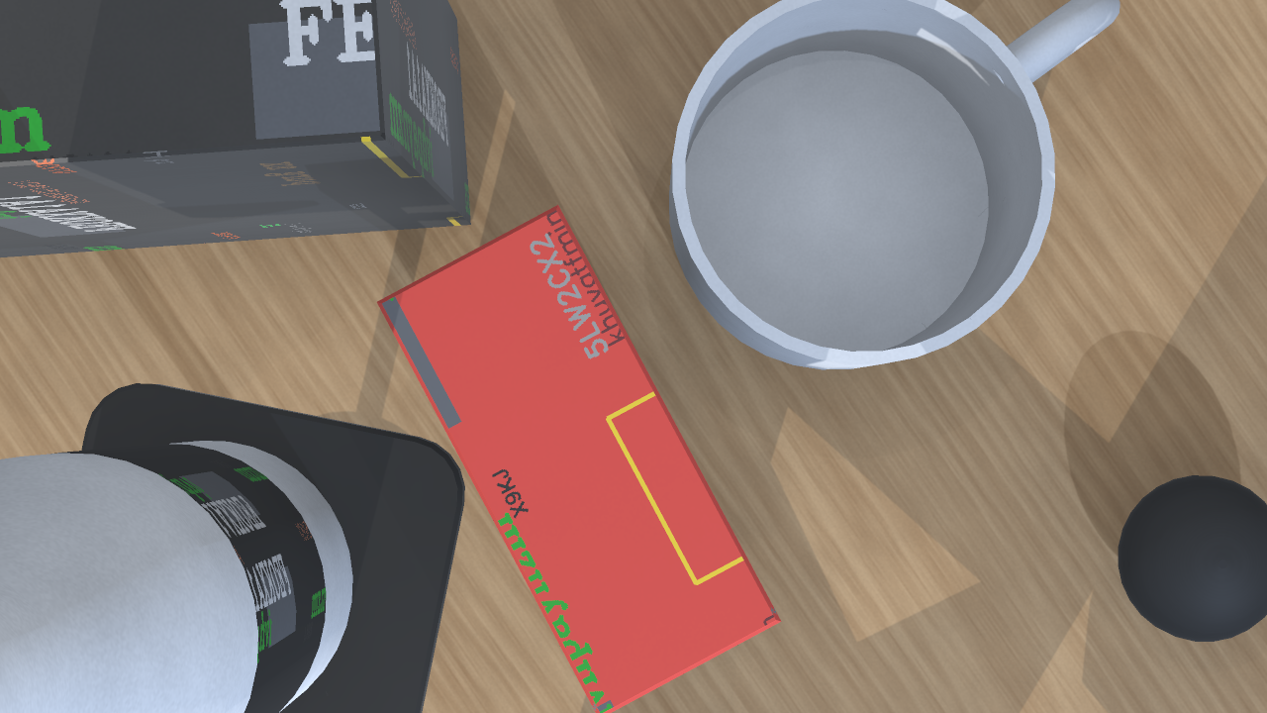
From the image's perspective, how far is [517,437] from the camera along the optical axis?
427 mm

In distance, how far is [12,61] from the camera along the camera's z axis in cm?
41.4

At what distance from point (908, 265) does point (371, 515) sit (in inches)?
7.55

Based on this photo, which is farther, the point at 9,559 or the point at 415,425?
the point at 415,425

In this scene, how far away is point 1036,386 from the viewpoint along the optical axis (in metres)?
0.610

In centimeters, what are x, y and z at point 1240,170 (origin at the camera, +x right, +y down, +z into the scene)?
(16.3, -5.0, 61.1)

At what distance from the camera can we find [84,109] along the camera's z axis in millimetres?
413

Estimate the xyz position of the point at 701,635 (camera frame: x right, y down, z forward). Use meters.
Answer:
(0.013, 0.052, 0.426)

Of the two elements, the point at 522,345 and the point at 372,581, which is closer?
the point at 522,345

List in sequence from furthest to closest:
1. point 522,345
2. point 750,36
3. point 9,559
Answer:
1. point 750,36
2. point 522,345
3. point 9,559

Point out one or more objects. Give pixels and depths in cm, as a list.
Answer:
- box (578, 461): 42.7 cm

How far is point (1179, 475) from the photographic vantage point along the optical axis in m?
0.610

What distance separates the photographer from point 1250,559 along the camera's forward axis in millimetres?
568

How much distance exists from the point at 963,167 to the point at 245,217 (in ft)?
0.631

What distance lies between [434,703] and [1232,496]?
0.707ft

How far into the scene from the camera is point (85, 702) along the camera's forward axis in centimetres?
30.3

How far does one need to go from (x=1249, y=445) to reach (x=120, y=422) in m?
0.303

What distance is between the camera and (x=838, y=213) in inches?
23.92
